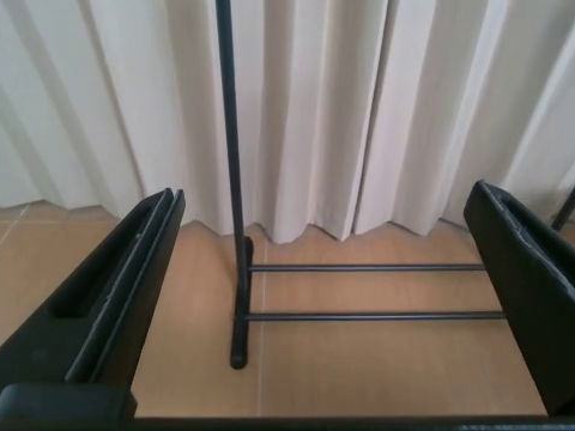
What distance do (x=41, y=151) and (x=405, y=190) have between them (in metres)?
1.056

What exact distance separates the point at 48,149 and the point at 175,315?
0.597 metres

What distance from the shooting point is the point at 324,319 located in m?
1.018

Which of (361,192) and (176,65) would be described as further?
(361,192)

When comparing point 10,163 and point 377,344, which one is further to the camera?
point 10,163

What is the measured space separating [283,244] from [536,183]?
0.790m

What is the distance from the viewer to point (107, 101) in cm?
99.5

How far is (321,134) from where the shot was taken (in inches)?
41.17

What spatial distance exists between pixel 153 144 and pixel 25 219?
598 mm

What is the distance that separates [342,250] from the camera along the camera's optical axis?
47.75 inches

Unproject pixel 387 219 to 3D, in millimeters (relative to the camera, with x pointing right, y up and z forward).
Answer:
(321, -11, 1260)

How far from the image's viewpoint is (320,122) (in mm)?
1022

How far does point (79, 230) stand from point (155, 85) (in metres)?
0.589

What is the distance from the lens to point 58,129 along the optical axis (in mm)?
1078

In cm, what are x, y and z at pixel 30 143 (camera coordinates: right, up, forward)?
(-71.8, 20.3, 110.4)

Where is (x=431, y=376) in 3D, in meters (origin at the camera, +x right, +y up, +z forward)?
(0.337, -0.376, 0.909)

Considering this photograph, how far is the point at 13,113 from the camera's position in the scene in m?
1.039

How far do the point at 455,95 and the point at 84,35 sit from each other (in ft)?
2.870

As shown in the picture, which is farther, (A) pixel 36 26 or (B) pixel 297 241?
(B) pixel 297 241

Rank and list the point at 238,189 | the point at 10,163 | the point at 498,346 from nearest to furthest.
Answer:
the point at 238,189, the point at 498,346, the point at 10,163

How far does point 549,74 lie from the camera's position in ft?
2.959

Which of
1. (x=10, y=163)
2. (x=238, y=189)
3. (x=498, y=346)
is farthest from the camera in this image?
(x=10, y=163)

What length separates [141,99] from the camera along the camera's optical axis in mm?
975
